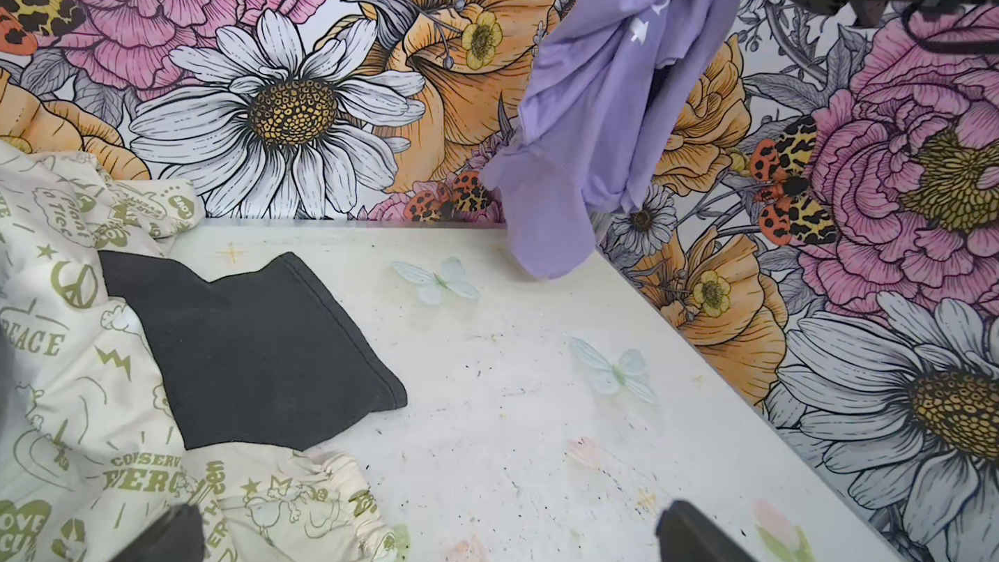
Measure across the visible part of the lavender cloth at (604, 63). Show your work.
True size ≈ 13.7 cm
Opposite edges: (549, 35), (684, 103)
Size in the image = √((684 - 549)² + (103 - 35)²) = 151 px
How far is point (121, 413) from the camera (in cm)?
26.2
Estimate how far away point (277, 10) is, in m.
0.499
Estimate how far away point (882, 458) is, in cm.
54.6
